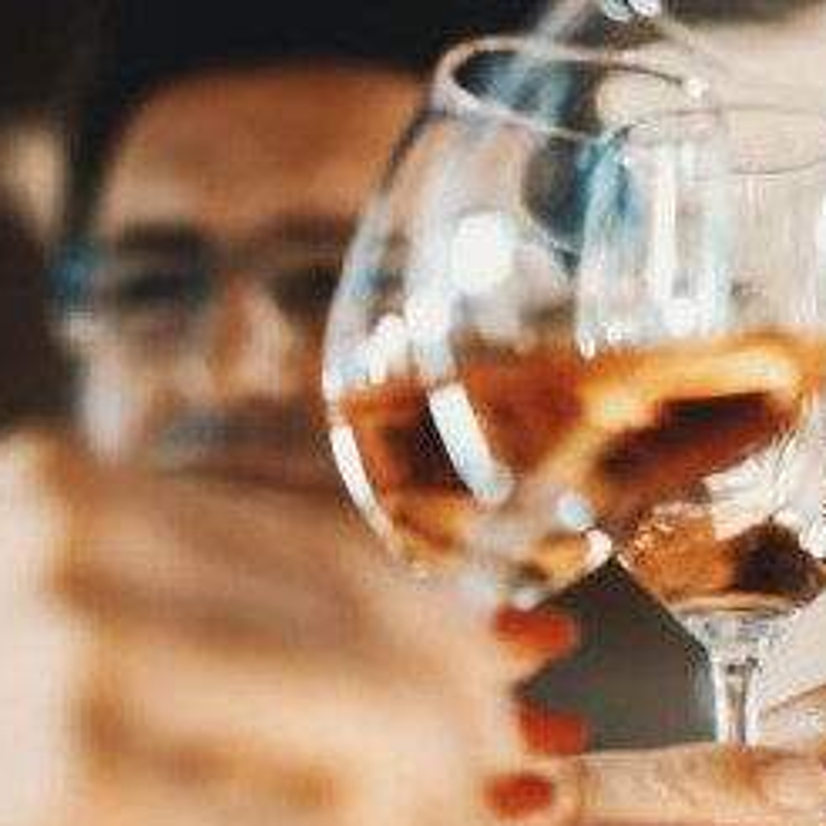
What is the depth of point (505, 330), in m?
0.452
